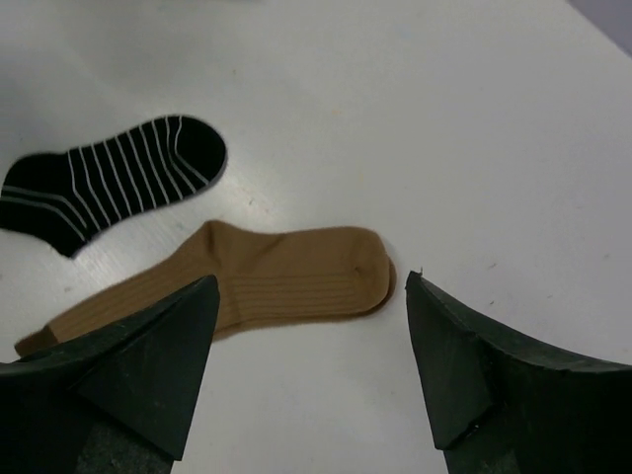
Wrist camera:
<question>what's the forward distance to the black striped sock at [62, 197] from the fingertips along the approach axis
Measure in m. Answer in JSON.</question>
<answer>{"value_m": 0.163}</answer>
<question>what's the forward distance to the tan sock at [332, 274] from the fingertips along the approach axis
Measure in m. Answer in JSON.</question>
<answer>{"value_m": 0.111}</answer>
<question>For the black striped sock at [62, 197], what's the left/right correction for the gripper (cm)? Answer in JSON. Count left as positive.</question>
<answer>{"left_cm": 23.1}</answer>
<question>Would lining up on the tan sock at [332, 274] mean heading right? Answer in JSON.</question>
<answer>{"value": true}</answer>
